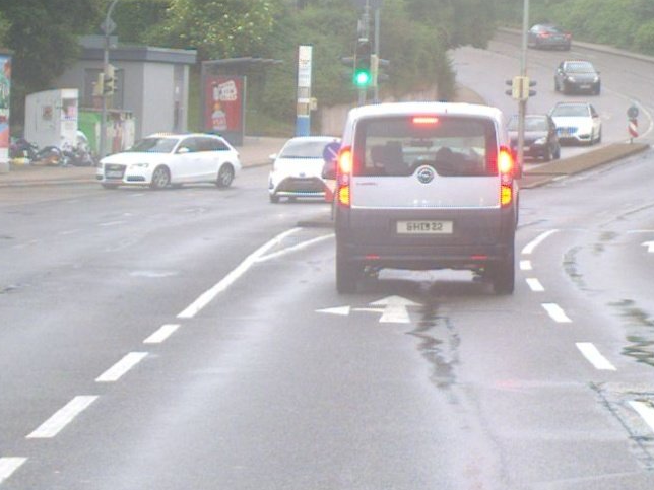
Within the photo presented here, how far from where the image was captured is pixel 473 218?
108ft

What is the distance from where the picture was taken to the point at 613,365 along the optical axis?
2317 cm

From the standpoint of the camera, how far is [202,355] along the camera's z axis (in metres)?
23.9

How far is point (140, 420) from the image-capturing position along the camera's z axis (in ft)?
60.7

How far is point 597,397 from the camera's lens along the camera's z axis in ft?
66.5

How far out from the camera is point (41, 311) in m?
29.3
